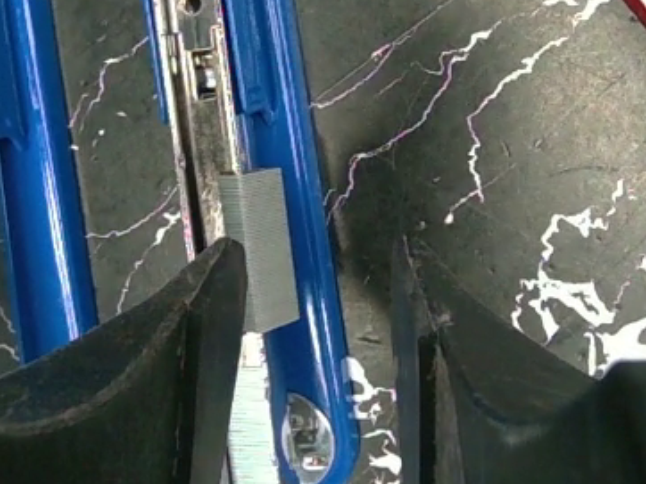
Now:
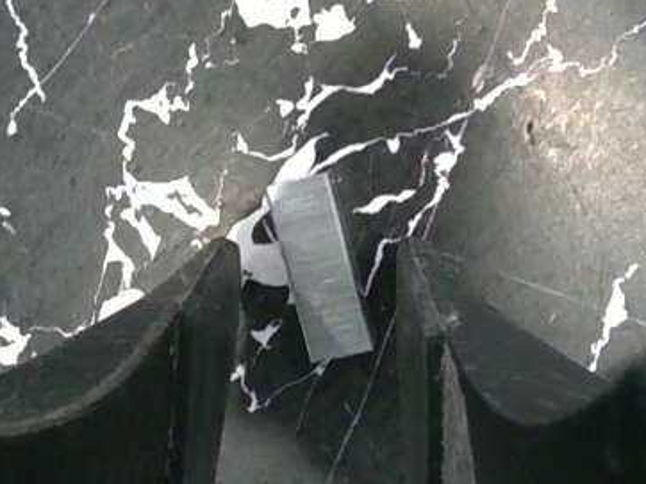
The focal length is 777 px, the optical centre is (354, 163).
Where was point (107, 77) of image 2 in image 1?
[542, 192]
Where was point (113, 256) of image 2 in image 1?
hidden
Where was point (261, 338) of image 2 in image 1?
hidden
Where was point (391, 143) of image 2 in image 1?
out of view
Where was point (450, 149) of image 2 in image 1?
out of view
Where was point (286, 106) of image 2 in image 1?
out of view
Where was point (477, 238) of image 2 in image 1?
out of view
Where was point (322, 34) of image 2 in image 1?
out of view
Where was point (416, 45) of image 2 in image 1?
out of view
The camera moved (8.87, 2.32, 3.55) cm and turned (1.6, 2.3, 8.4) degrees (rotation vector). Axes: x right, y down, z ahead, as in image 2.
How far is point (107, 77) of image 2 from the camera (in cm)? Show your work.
Match in image 1: (542, 192)
Lens distortion: small
Corrected for the turn = (542, 192) rotated by (-1.6, -2.3, -8.4) degrees = (513, 188)
Parallax in x = 513 - 107 = 406 px
Pixels from centre = 513 - 354 = 159 px
Depth = (focal length × move right - pixels from centre × move ahead) / parallax = (777 × 8.87 - 159 × 3.55) / 406 = (6891.99 - 564.45) / 406 = 6327.54 / 406 = 15.6 cm
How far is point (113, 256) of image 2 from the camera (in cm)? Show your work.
Match in image 1: hidden, so can't triangulate
Depth ≈ 16.0 cm
